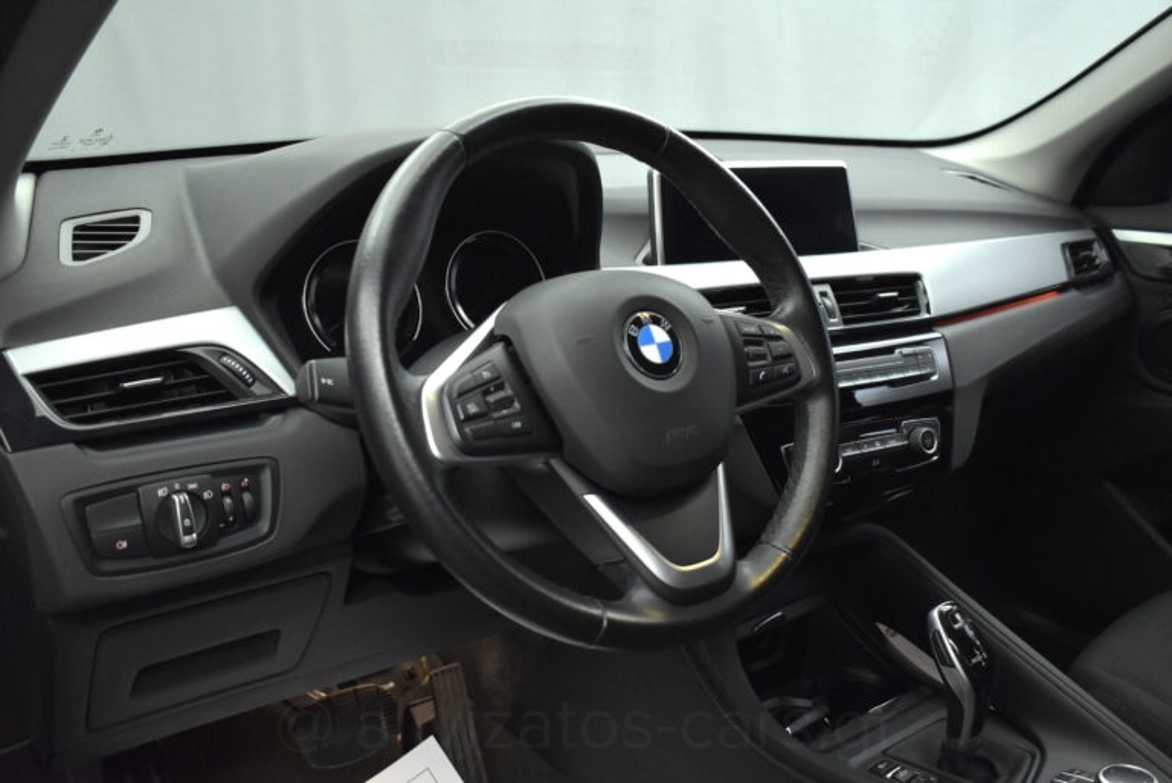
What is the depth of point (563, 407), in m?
0.679
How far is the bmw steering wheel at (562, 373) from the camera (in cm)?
72.7
